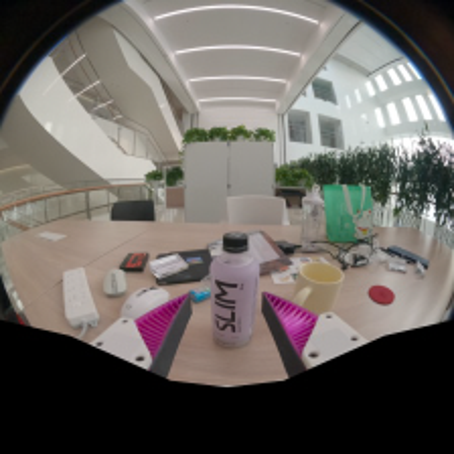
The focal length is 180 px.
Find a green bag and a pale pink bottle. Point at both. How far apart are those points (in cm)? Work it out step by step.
Green bag: pixel (347, 211), depth ≈ 64.4 cm
Pale pink bottle: pixel (234, 294), depth ≈ 19.9 cm
Gap in the image plane ≈ 53.5 cm
Depth gap = 64.4 − 19.9 = 44.5 cm
Total distance = √(gap in the image plane² + depth gap²) = √(53.5² + 44.5²) = 69.6 cm
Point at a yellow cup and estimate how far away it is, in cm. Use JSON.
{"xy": [321, 272], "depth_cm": 32.3}
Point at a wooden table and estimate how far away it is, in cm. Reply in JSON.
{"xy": [82, 248], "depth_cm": 57.5}
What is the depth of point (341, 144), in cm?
552.0
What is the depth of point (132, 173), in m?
4.125
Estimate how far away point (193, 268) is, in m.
0.474
